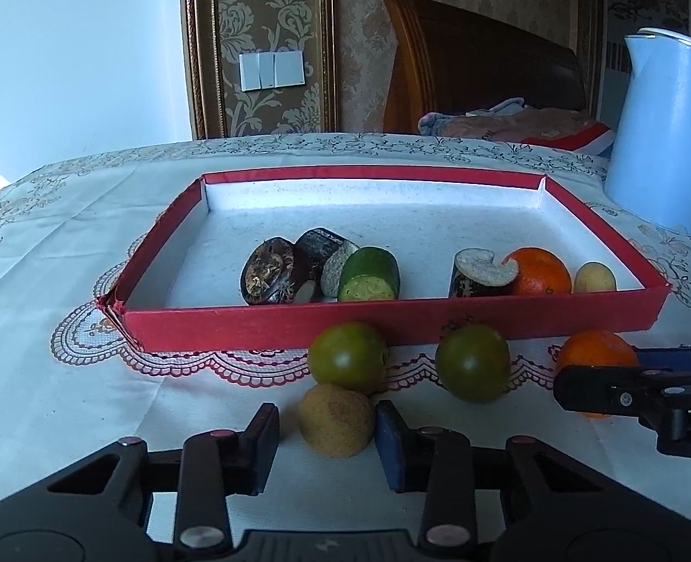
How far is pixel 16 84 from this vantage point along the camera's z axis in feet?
1.88

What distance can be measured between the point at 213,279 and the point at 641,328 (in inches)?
10.97

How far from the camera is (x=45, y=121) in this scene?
65.2 cm

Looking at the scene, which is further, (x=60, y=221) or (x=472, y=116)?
(x=472, y=116)

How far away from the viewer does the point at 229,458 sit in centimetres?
9.7

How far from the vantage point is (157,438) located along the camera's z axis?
15.4cm

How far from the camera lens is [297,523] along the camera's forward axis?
127mm

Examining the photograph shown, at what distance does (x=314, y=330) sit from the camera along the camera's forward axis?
19.2cm

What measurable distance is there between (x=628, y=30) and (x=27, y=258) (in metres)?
3.94

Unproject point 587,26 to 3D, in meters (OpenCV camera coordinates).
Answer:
(1.681, -1.789, 2.144)

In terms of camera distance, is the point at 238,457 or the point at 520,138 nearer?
the point at 238,457

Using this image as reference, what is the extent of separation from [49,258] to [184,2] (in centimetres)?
68.6

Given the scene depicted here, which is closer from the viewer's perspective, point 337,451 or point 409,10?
point 337,451

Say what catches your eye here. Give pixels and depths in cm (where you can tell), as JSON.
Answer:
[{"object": "small yellow fruit", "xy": [593, 277], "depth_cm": 22.9}, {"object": "red tray", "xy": [386, 327], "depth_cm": 19.4}, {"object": "cucumber chunk", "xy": [369, 275], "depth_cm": 20.8}, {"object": "patterned tablecloth", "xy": [23, 388], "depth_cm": 17.0}, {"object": "tan round fruit", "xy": [335, 426], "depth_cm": 13.9}, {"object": "pale blue kettle", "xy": [672, 130]}]

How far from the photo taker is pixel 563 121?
58.02 inches

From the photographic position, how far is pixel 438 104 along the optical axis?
119.8 cm

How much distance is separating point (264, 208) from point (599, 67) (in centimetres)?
341.6

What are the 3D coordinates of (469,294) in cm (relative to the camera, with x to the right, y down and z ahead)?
(6.3, 0.6, 20.7)
